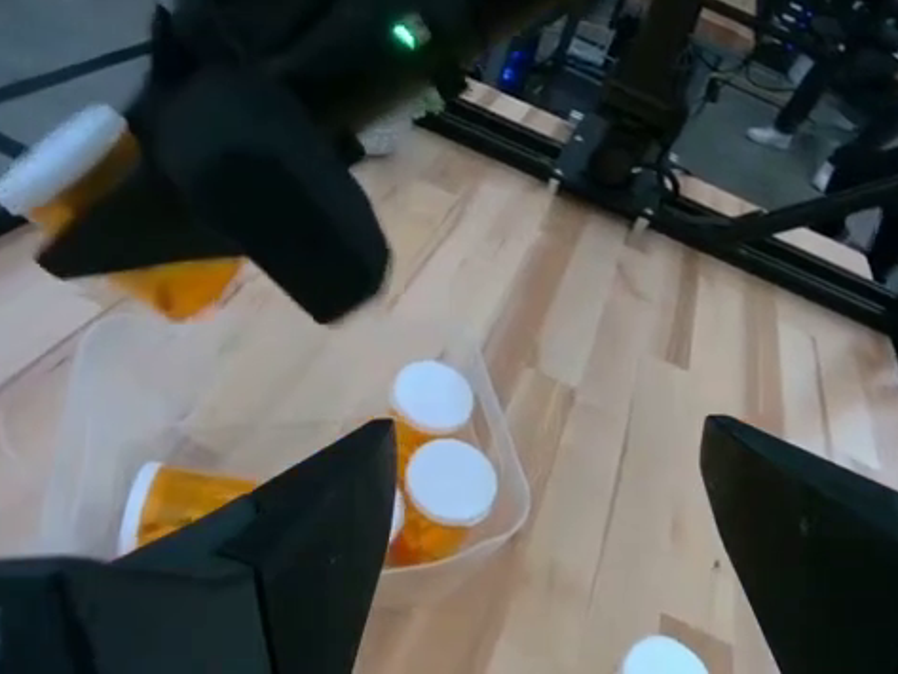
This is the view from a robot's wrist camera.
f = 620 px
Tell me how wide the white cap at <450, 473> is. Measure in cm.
4.5 centimetres.
